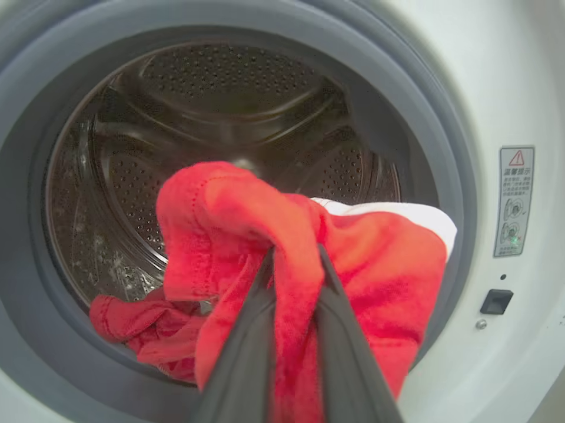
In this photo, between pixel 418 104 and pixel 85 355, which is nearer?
pixel 418 104

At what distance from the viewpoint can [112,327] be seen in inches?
10.14

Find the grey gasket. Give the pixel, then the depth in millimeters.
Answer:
(435, 175), 173 millimeters

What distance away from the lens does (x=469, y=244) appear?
0.644ft

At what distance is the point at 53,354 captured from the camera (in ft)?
0.67

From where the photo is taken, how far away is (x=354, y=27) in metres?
0.14

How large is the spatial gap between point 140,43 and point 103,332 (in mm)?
239

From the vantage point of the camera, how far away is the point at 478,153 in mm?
172

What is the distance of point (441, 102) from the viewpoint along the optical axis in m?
0.15

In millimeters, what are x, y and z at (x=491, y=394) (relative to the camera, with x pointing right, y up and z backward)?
(177, -156, -235)

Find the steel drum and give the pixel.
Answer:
[224, 105]

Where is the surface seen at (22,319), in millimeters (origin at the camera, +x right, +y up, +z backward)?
(-168, -70, -188)

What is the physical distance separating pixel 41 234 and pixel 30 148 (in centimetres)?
7.6

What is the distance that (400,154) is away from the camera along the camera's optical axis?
0.19m

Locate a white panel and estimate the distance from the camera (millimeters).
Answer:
[546, 102], 162 millimeters

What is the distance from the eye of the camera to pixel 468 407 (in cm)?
24.2

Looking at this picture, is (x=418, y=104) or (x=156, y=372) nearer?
(x=418, y=104)

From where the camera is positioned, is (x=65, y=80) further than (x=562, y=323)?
No

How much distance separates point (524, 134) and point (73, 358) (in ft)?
1.15

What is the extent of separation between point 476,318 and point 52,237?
34.1cm
